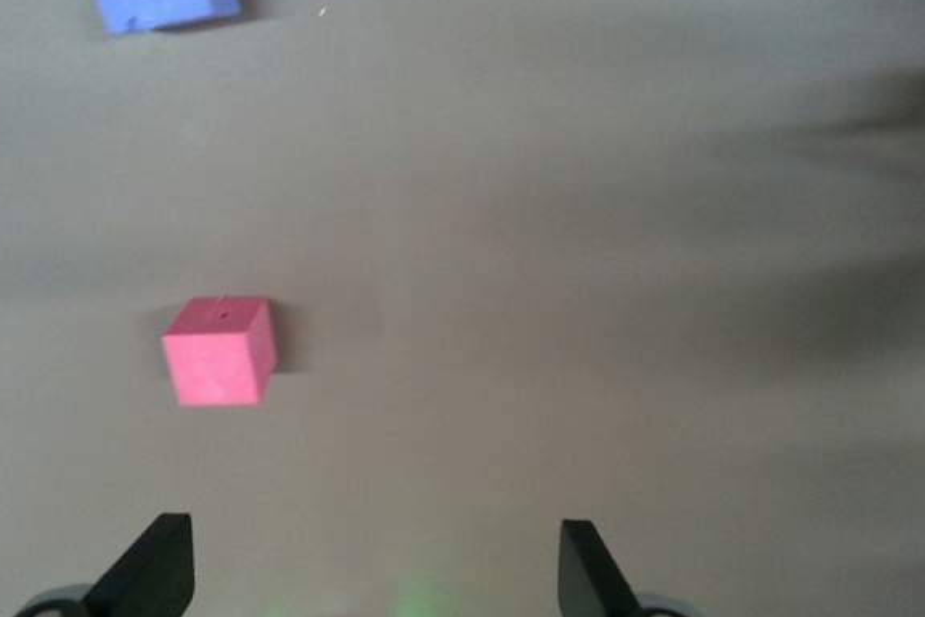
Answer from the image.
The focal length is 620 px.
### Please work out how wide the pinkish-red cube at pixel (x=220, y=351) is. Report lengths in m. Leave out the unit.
0.083

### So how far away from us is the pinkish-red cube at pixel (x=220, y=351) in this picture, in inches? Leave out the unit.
17.2

